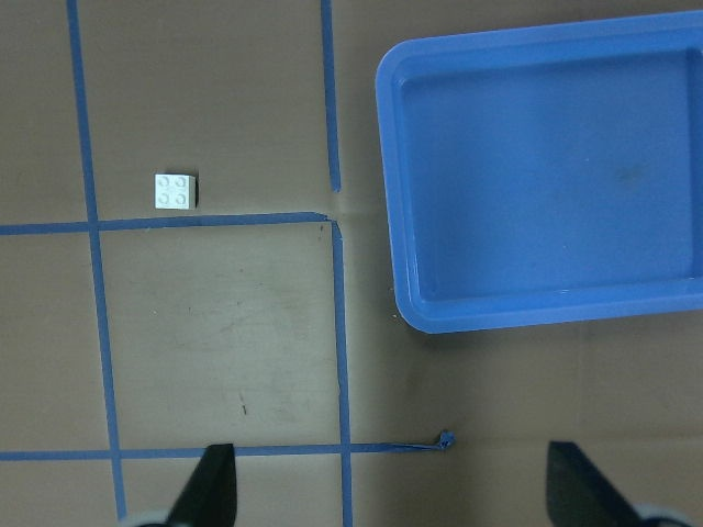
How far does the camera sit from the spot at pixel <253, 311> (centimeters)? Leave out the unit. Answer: 51.0
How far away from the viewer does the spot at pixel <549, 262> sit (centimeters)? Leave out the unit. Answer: 49.7
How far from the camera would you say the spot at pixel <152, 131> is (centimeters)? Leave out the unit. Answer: 49.1
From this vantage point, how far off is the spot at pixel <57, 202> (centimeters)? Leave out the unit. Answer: 50.0
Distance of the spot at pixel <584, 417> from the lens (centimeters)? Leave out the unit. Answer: 51.7
